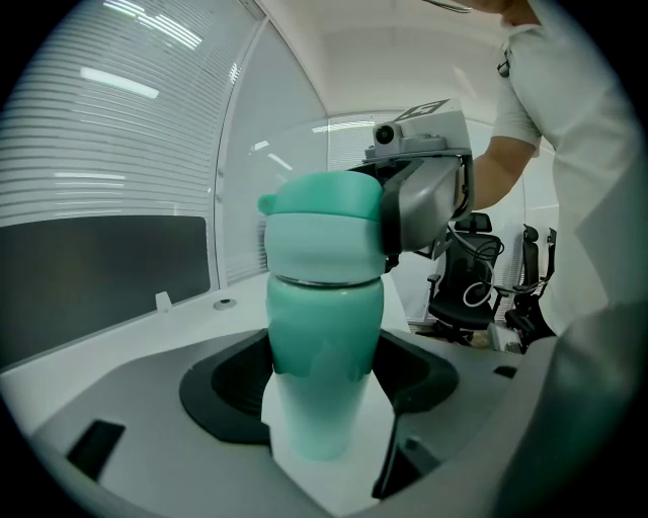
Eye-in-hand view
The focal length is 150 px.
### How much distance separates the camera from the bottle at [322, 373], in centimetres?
6.3

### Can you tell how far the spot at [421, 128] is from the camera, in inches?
3.6

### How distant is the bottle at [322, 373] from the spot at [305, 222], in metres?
0.070

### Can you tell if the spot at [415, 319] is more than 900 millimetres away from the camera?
Yes.

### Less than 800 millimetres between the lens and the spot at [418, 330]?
No.

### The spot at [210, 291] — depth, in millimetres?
444

